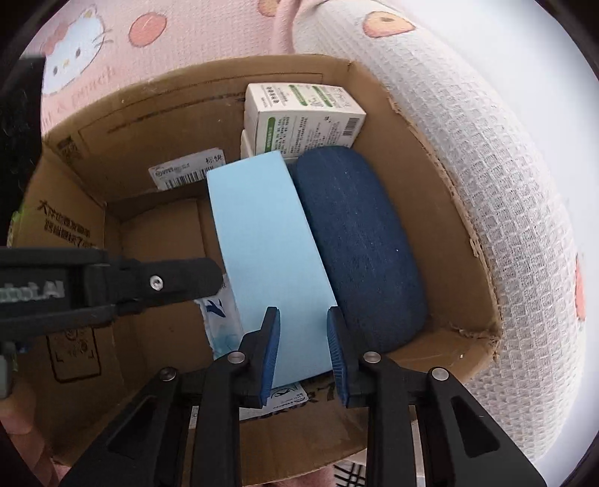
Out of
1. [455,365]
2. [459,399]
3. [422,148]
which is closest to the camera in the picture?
[459,399]

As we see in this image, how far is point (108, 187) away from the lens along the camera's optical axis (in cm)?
16.6

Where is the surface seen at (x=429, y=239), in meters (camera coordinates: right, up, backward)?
(0.091, 0.010, -0.147)

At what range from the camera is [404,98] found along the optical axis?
13.4 centimetres

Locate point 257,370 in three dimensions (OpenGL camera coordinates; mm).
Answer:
(-16, -43, -76)

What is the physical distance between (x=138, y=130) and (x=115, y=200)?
0.323 ft

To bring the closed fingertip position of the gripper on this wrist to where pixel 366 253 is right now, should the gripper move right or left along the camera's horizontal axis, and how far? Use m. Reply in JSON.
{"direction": "right", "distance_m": 0.038}

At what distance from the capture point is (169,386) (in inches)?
2.51

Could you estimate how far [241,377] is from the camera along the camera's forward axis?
7.3 centimetres

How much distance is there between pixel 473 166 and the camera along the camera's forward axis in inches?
4.33

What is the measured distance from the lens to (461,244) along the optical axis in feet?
0.408

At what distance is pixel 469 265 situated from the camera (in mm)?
120

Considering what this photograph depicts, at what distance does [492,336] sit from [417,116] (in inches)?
6.38

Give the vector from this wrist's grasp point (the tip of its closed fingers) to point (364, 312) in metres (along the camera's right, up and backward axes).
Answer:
(0.036, 0.001, -0.002)

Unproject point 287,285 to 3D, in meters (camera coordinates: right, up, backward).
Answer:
(-0.008, -0.018, -0.128)

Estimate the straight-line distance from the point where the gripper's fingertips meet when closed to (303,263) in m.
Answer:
0.031

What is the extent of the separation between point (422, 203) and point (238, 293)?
13.6 cm

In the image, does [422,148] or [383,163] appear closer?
[422,148]

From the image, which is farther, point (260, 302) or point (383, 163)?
point (383, 163)

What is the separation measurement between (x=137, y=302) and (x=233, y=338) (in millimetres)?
119

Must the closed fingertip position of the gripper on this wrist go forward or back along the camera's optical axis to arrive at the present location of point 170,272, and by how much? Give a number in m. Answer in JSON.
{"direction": "back", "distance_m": 0.041}

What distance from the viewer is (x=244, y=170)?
5.60 inches

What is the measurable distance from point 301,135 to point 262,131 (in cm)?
3.1

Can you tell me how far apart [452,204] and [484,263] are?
44 millimetres

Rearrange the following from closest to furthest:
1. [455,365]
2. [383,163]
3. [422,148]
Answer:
[455,365]
[422,148]
[383,163]

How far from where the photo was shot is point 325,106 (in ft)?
0.474

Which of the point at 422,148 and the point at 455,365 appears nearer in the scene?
the point at 455,365
